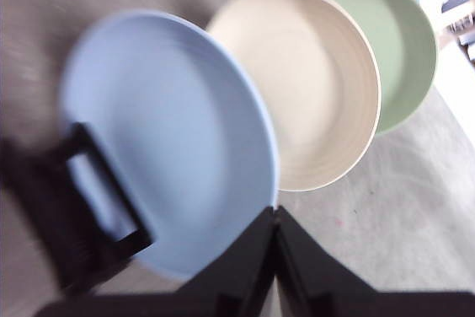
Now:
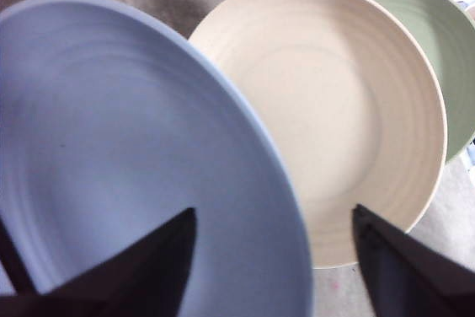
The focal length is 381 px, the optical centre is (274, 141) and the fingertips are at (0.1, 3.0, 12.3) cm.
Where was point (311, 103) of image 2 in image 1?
[293, 71]
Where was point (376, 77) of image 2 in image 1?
[335, 47]
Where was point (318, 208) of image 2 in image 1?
[309, 149]
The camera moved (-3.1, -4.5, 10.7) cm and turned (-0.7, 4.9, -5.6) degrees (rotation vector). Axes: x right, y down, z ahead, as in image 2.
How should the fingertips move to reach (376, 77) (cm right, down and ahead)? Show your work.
Same point in image 1: (335, 47)
Lens distortion: small
Without the rotation = (335, 47) rotated by (0.7, -4.9, 5.6) degrees = (311, 48)
Parallax in x = 311 - 376 = -65 px
Pixels from centre = 311 - 274 = 37 px
Depth = (focal length × move right - pixels from centre × move ahead) / parallax = (381 × (-3.1) - 37 × 10.7) / (-65) = (-1181.1 - 395.9) / (-65) = -1577 / (-65) = 24.3 cm
Right of the camera = (x - centre x) × depth / focal length = (376 - 274) × 24.3 / 381 = 6.5 cm
Down from the camera = (y - centre y) × depth / focal length = (77 - 141) × 24.3 / 381 = -4.1 cm
Offset = (right, down, depth) - fingertips = (6.5, -4.1, 24.3) - (0.1, 3.0, 12.3) = (6.4, -7.1, 12.0) cm
Is that point where the fingertips would close? no
